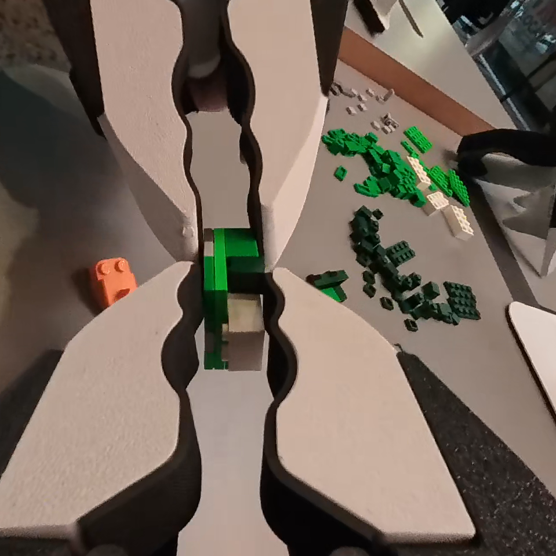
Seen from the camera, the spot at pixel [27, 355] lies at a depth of 6.4 in.
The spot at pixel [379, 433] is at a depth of 3.0 in.
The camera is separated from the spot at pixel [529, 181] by 21.5 in.
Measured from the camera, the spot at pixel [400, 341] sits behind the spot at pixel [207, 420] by 4.6 in.
